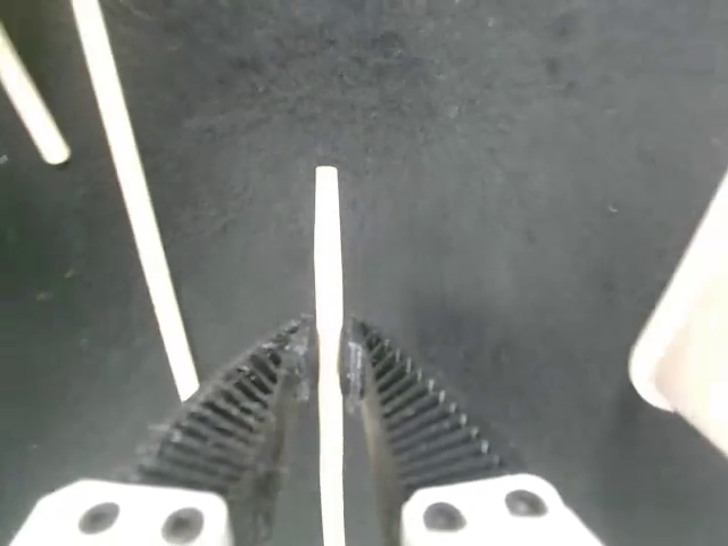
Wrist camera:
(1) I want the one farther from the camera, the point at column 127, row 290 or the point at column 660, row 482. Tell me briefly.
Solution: The point at column 660, row 482, I'd say.
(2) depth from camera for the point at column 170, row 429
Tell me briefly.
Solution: Depth: 0.090 m.
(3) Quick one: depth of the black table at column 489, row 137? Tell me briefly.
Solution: It's roughly 0.172 m from the lens.
